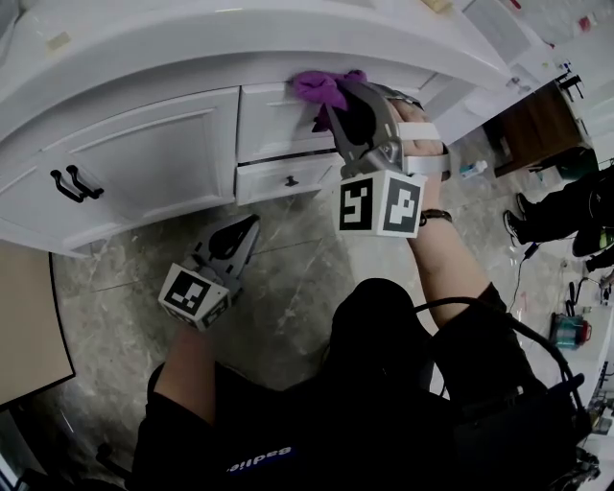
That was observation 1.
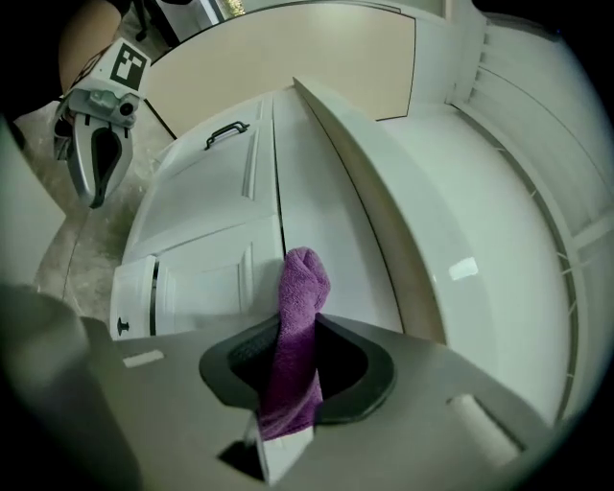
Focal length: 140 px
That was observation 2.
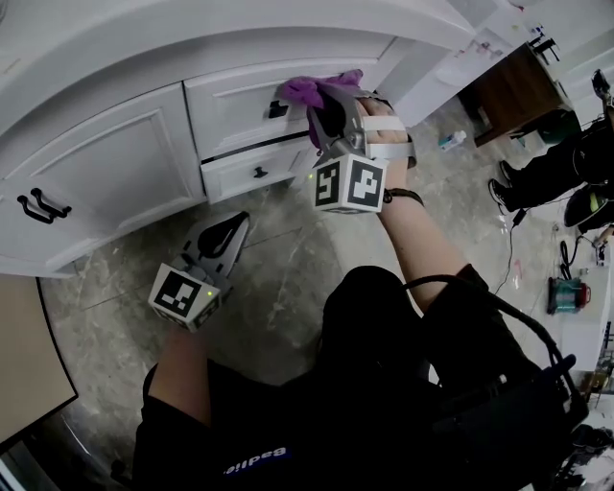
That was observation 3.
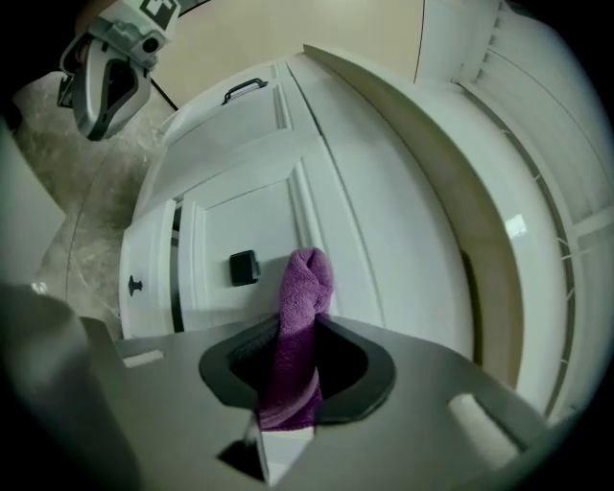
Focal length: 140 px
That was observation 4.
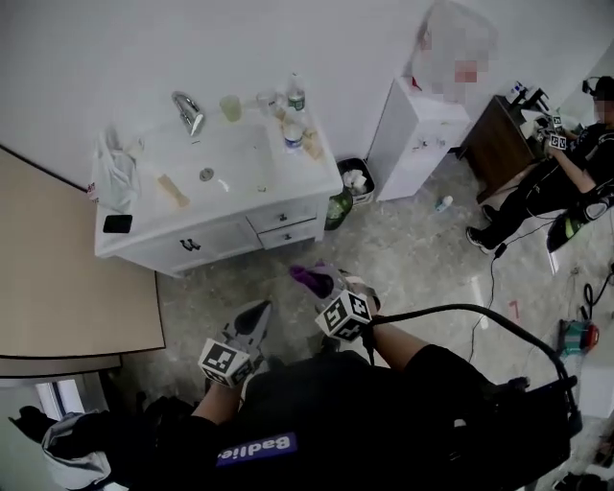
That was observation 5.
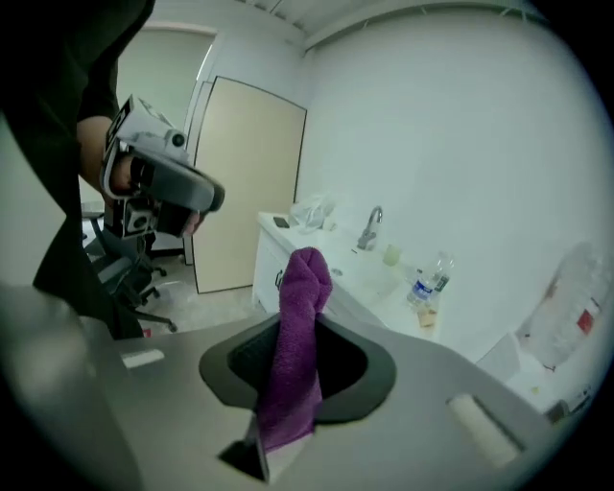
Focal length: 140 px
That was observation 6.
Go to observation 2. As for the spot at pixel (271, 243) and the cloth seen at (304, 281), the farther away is the spot at pixel (271, 243).
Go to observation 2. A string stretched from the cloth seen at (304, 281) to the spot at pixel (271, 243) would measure 64 mm.
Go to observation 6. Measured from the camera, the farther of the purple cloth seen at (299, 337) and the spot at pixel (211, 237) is the spot at pixel (211, 237).
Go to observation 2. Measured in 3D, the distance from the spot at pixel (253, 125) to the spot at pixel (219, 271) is 351 mm.
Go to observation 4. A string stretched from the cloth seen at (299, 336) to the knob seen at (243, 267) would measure 75 mm.
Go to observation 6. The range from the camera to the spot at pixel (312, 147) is 1210 mm.
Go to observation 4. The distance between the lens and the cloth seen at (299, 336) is 84 mm.
